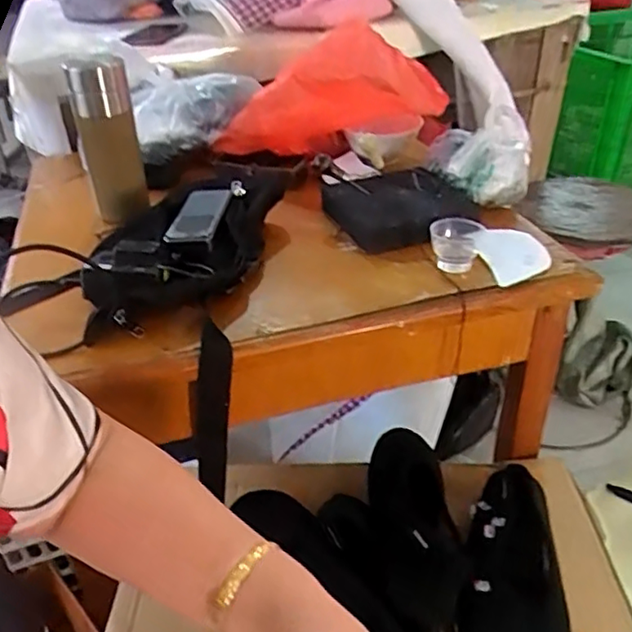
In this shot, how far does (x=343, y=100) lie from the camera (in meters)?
0.864

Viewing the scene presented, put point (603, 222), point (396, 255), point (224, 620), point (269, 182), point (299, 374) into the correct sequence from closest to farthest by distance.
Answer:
point (224, 620)
point (299, 374)
point (396, 255)
point (269, 182)
point (603, 222)

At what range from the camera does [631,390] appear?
1.254 metres

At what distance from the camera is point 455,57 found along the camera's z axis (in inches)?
44.68

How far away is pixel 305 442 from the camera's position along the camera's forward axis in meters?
1.110

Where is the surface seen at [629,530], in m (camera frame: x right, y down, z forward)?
(0.530, 0.362, 1.029)

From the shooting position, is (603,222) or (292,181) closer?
(292,181)

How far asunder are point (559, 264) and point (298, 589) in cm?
45.2

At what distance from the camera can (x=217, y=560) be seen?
0.374 metres

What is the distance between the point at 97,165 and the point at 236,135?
0.245 meters

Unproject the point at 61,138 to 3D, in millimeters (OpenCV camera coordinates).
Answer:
(-425, -297, 1018)

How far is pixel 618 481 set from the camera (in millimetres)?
1080

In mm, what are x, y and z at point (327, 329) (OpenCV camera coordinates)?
(11, 13, 581)

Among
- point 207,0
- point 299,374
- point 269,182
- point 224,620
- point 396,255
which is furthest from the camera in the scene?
point 207,0

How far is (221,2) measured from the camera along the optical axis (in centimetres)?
109.7

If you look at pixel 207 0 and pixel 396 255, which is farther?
pixel 207 0

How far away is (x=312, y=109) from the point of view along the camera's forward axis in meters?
0.893

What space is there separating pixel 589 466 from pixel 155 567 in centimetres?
98.5

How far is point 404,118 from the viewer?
2.847 feet

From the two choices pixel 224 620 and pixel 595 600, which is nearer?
pixel 224 620

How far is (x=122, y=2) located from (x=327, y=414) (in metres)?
0.973

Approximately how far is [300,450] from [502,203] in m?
0.587

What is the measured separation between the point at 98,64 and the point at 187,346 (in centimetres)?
39.9
